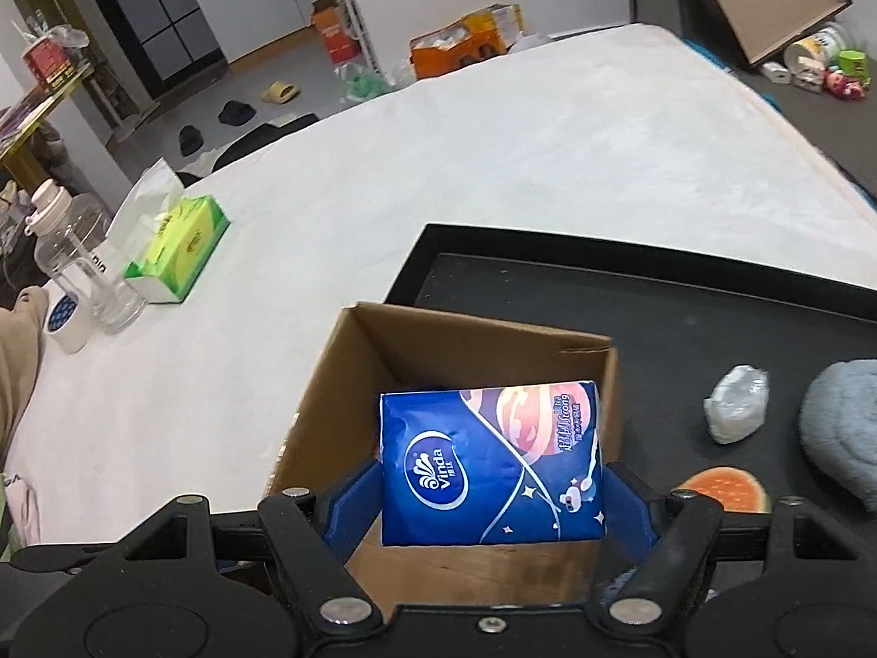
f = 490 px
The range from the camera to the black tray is 35.1cm.
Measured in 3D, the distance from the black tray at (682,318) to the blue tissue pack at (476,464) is 26.9cm.
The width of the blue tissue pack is 6.1cm.
